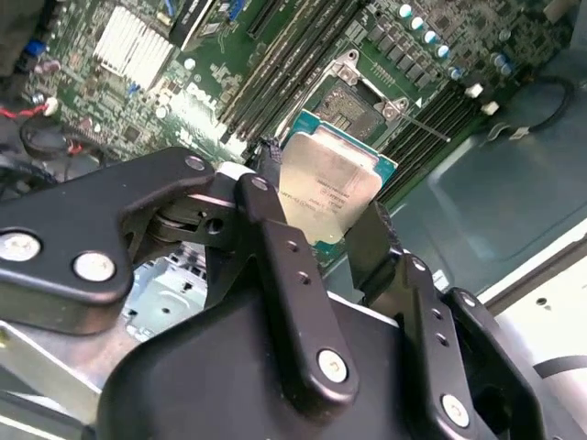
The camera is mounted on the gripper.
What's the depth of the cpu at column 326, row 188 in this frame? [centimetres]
Around 15.1 centimetres.
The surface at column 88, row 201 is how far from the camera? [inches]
About 3.0 inches.
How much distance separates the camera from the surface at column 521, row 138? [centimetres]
The surface at column 521, row 138 sits about 25.9 centimetres away.
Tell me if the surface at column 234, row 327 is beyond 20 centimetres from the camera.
Nope.
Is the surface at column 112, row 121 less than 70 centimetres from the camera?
Yep.
